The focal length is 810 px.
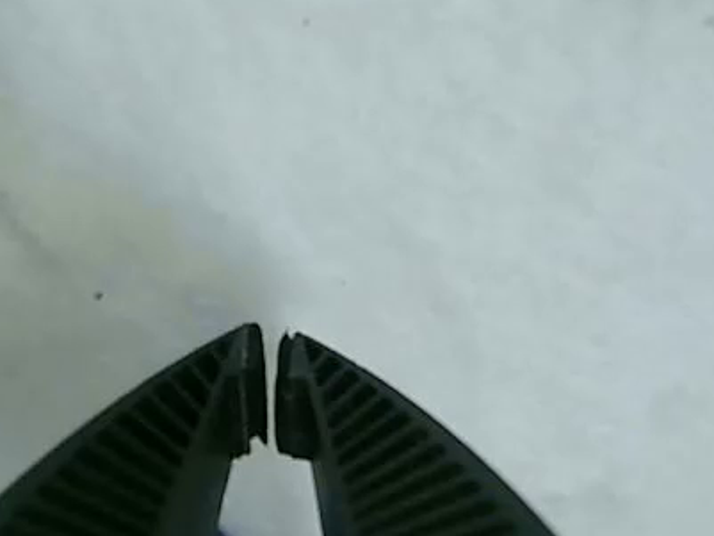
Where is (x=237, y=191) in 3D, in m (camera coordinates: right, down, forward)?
(-0.019, -0.012, 0.130)

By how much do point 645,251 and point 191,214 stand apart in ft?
0.251

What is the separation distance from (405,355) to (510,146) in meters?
0.040

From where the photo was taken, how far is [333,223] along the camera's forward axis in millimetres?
134

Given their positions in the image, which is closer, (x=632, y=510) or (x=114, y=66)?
(x=114, y=66)

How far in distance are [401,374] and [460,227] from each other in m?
0.029

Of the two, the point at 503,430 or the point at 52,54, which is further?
the point at 503,430

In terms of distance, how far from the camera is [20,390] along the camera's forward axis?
0.138m

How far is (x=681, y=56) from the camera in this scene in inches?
5.15

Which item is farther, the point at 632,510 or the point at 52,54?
the point at 632,510

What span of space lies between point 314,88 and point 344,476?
60 mm

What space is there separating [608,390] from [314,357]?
2.36 inches

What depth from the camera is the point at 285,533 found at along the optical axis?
155 millimetres

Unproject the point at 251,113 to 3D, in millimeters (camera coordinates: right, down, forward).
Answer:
(-17, -25, 126)

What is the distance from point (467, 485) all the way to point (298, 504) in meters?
0.064

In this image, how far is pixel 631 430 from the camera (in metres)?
0.154

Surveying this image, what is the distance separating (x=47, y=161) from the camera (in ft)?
0.409

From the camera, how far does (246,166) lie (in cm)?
12.9

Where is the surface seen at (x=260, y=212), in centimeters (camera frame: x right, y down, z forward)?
(-1.6, -0.9, 13.2)

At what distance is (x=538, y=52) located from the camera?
128mm

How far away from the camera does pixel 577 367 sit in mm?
149
